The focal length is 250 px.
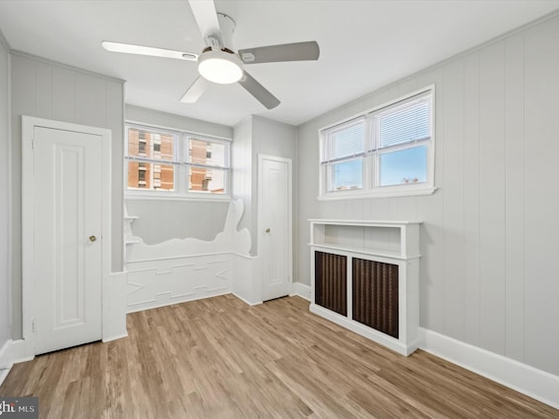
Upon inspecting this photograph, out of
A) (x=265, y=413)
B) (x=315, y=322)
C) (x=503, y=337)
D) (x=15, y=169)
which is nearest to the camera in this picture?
(x=265, y=413)

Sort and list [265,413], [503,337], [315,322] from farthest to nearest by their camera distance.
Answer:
[315,322], [503,337], [265,413]

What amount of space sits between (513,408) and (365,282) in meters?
1.38

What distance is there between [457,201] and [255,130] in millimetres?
2781

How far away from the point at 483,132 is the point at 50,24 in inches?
143

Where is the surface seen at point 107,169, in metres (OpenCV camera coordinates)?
(-1.82, -0.43, 2.68)

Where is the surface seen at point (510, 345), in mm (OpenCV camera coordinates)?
(1848, 1088, 1931)

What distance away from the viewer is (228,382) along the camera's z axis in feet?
6.53

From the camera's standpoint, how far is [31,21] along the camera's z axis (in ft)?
6.37

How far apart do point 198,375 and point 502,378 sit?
246cm

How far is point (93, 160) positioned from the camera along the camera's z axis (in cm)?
262

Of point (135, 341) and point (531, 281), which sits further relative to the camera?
point (135, 341)

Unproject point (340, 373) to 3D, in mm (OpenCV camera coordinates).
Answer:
(516, 1385, 2082)

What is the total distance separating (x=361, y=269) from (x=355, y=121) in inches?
75.4

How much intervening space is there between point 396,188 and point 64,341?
3778 mm

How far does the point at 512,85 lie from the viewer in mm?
1949

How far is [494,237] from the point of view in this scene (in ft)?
6.67

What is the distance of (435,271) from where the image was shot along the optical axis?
94.8 inches

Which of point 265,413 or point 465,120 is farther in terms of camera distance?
point 465,120

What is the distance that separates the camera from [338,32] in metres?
2.00

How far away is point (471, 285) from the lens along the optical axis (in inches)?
85.2

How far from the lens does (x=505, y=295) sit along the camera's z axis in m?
1.98
